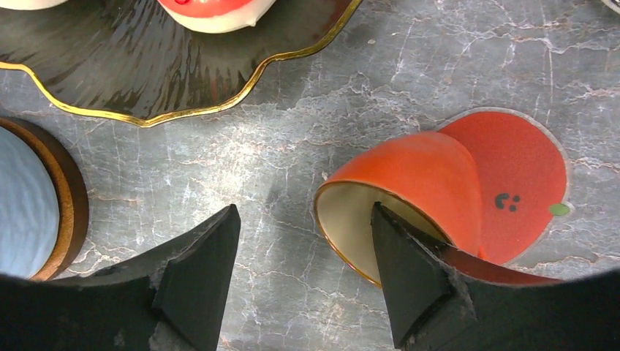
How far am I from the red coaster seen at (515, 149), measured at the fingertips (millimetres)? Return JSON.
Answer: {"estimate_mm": 113}
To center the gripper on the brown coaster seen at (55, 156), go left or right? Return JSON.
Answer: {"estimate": "left"}
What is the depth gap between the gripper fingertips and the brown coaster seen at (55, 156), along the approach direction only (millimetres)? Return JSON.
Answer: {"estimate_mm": 41}
